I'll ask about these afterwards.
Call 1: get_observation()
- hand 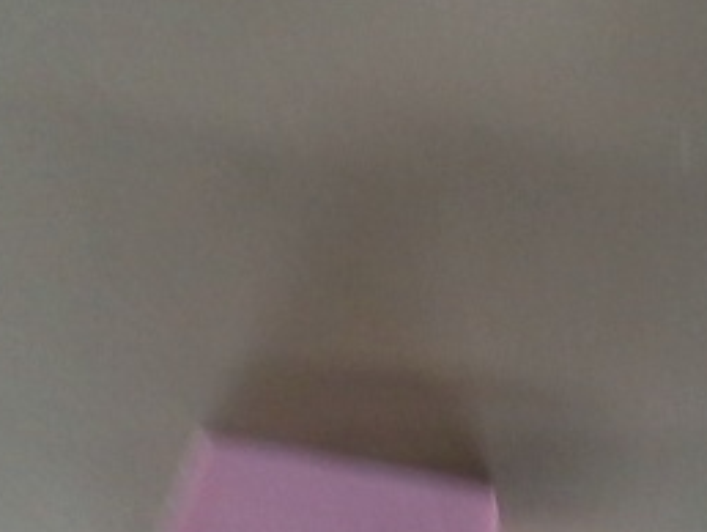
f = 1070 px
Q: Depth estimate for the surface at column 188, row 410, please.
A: 21.2 cm
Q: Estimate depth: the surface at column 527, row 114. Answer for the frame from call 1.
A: 17.8 cm
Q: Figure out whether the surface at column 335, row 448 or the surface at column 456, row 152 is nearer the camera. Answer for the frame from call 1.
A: the surface at column 456, row 152
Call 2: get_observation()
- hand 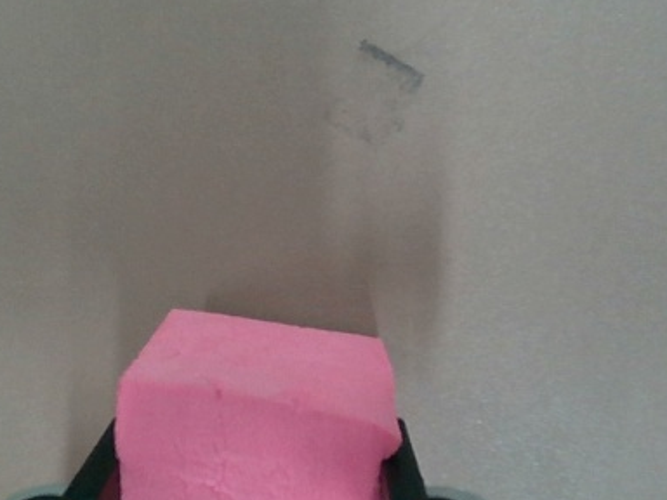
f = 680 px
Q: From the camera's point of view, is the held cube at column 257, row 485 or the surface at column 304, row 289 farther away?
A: the surface at column 304, row 289
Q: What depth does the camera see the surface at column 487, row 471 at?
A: 19.4 cm
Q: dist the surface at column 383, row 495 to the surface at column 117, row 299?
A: 9.9 cm
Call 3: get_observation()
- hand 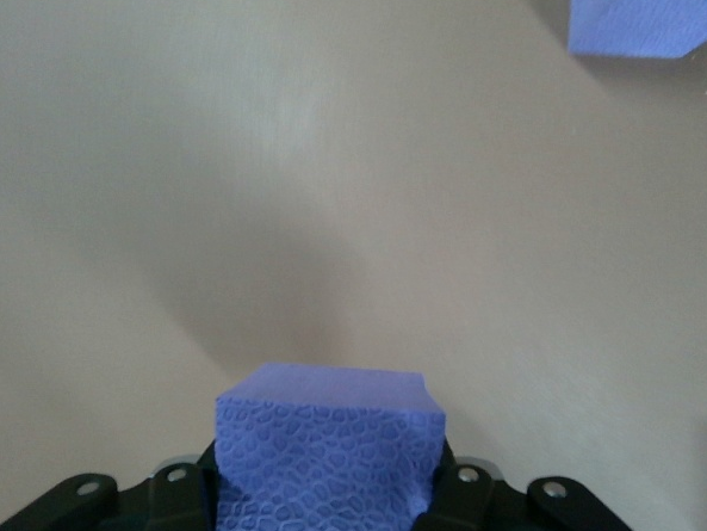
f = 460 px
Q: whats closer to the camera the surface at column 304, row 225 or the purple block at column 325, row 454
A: the purple block at column 325, row 454
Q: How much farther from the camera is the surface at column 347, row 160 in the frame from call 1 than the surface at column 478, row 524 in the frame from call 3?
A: 9.0 cm
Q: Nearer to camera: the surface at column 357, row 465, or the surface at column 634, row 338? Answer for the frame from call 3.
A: the surface at column 357, row 465
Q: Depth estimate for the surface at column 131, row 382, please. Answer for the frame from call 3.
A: 26.6 cm
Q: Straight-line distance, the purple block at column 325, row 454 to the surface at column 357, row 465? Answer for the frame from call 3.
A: 0.8 cm
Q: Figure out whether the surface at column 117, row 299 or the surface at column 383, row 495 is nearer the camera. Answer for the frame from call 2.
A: the surface at column 383, row 495
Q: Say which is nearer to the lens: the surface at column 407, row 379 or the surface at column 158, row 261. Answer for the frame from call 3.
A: the surface at column 407, row 379
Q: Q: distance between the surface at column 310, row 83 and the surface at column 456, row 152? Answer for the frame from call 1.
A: 2.7 cm
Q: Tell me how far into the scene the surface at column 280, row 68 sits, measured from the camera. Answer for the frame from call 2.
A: 18.6 cm
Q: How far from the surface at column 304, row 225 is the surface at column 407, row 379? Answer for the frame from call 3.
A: 12.2 cm
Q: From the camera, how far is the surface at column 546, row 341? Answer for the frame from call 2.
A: 19.0 cm
